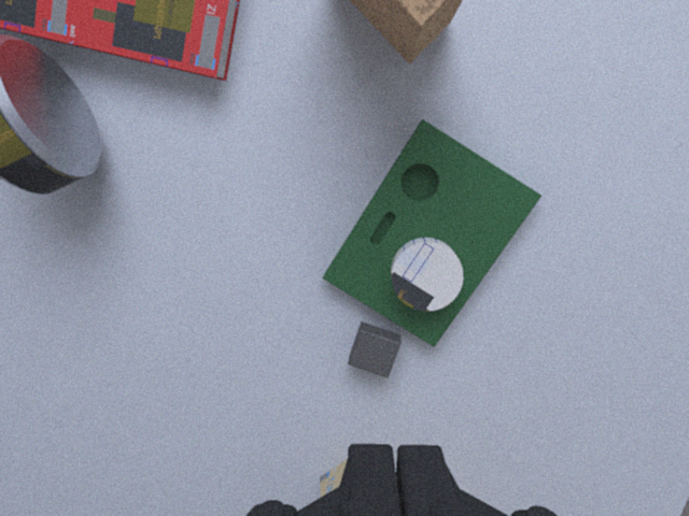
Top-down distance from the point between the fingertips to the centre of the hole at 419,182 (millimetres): 48
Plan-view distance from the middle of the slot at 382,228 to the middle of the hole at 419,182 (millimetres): 37
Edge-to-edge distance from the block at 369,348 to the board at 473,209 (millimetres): 8
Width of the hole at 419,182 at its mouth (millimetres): 24
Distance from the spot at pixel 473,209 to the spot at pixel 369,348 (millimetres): 111
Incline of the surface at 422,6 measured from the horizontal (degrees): 0
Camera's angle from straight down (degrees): 13
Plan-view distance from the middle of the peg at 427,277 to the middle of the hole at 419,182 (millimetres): 57
